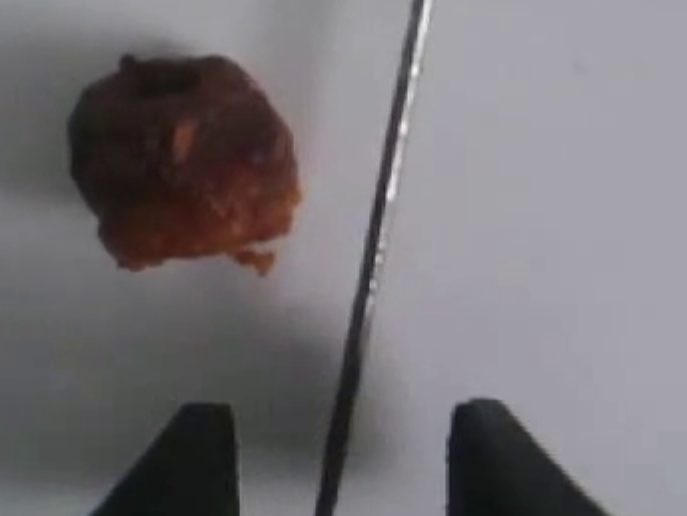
Prompt: From the camera, how far is the point at (6, 431)?
Options: 24 centimetres | 13 centimetres
Response: 13 centimetres

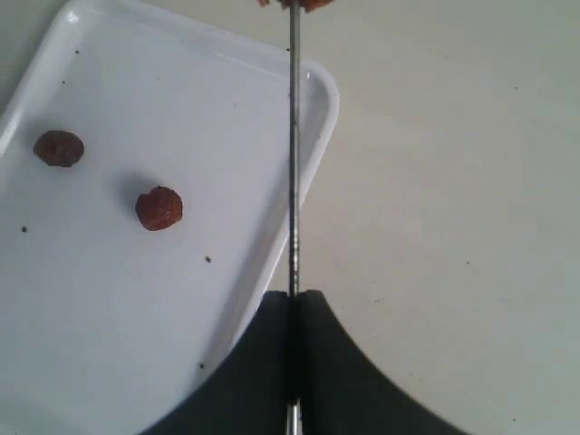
Prompt: From the camera, how far is the point at (438, 399)?
Options: 23 centimetres | 11 centimetres | 48 centimetres
Response: 23 centimetres

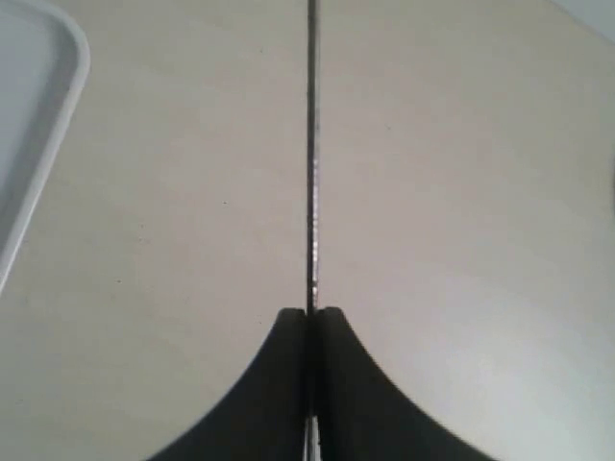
Prompt: From the camera, how far is the point at (36, 433)?
Options: 43 centimetres | 26 centimetres
Response: 26 centimetres

